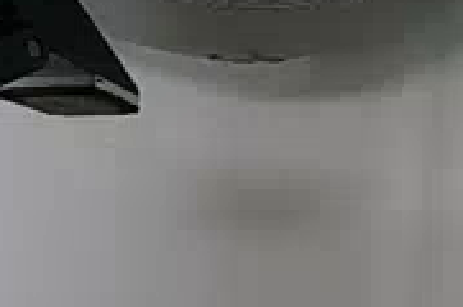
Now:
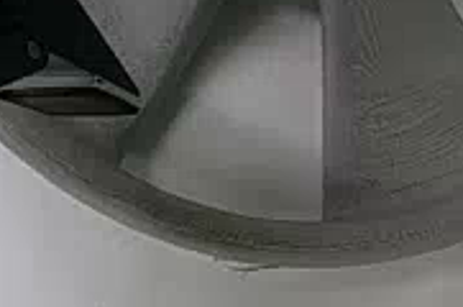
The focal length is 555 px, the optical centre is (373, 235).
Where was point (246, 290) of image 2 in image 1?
[243, 113]
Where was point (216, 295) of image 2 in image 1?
[215, 123]
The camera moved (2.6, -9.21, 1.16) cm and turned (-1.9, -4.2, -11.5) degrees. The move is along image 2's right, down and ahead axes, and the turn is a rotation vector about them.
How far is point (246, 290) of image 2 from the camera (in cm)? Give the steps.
In image 1: (243, 113)
Lens distortion: small
With the camera's turn undone = (243, 113) rotated by (1.9, 4.2, 11.5) degrees = (313, 76)
Shift in y = 76 - 290 = -214 px
Pixels from centre = 76 - 235 = -159 px
Depth = (focal length * move down - pixels from centre * move ahead) / shift = (555 * (-9.21) - (-159) * 1.16) / (-214) = (-5111.55 - (-184.44)) / (-214) = -4927.11 / (-214) = 23.0 cm
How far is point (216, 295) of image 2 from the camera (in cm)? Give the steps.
In image 1: (215, 123)
Lens distortion: small
With the camera's turn undone = (215, 123) rotated by (1.9, 4.2, 11.5) degrees = (284, 81)
Shift in y = 81 - 295 = -214 px
Pixels from centre = 81 - 235 = -154 px
Depth = (focal length * move down - pixels from centre * move ahead) / shift = (555 * (-9.21) - (-154) * 1.16) / (-214) = (-5111.55 - (-178.64)) / (-214) = -4932.91 / (-214) = 23.1 cm
